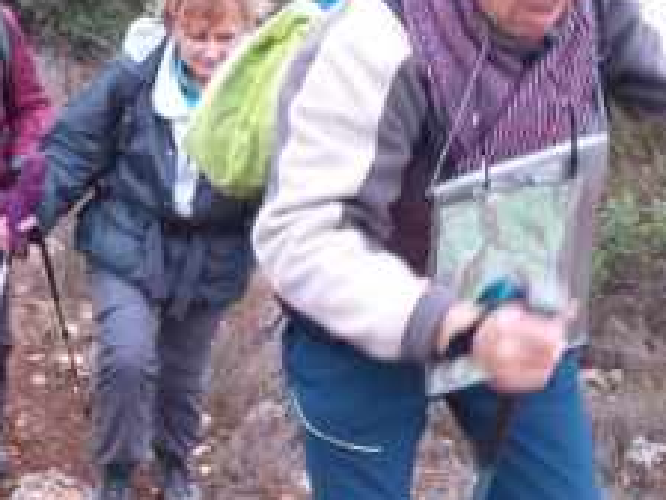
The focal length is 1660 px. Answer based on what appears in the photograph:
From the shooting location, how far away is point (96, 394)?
4.94m

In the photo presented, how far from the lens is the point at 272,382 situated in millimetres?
6151

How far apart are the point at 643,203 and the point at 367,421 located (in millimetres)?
4859

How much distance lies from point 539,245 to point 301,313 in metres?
0.44

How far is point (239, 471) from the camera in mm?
5495

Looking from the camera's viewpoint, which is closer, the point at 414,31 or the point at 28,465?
the point at 414,31

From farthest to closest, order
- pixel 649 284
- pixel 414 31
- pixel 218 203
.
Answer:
1. pixel 649 284
2. pixel 218 203
3. pixel 414 31

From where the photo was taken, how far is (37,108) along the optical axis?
5267mm

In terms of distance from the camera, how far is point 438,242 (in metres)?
2.97

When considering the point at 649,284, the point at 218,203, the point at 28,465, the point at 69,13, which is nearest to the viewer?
the point at 218,203

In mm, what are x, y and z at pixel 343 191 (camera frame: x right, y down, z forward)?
(16, -97, 2790)

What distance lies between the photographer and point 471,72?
287cm

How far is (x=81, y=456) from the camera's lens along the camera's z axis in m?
5.75

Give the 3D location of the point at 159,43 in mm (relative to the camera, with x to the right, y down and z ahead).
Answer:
(-496, -594, 4730)

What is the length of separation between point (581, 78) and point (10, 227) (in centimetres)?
220

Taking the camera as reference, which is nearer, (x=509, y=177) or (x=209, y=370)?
(x=509, y=177)

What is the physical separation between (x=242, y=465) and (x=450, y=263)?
266cm

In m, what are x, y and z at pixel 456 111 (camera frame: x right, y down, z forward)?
(0.21, -0.24, 2.88)

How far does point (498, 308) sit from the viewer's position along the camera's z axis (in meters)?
2.60

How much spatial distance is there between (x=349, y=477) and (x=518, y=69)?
32.1 inches

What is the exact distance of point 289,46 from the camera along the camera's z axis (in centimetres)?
321

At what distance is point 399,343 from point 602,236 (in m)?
4.46

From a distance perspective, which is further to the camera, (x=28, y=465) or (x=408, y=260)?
(x=28, y=465)
